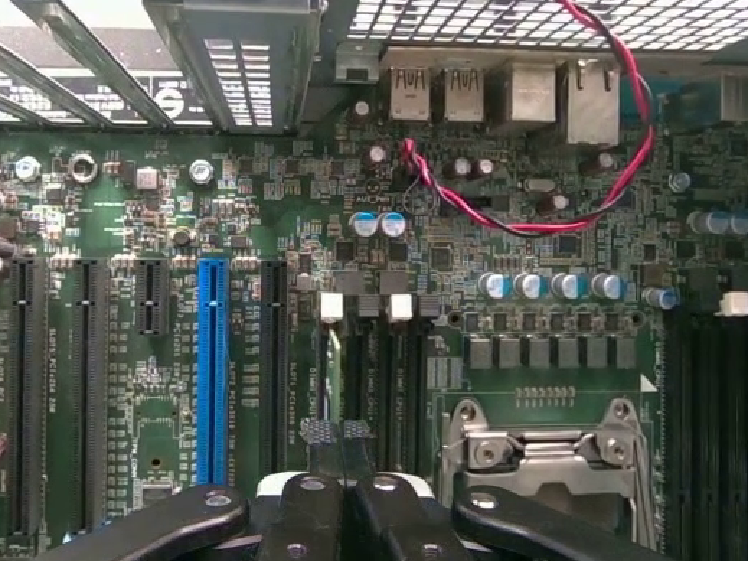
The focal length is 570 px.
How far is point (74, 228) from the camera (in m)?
0.193
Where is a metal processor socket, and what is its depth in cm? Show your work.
Pixel: (555, 449)
Opposite edges: (443, 473), (649, 473)
Span in the image = 649 - 443 = 206 px
Actual span ~ 7.5 cm
Depth = focal length * actual span / span in the image = 570 * 7.5 / 206 = 20.8 cm
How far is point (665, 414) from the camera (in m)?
0.204
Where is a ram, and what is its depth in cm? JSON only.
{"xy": [337, 369], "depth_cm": 16.5}
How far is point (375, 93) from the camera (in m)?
0.193
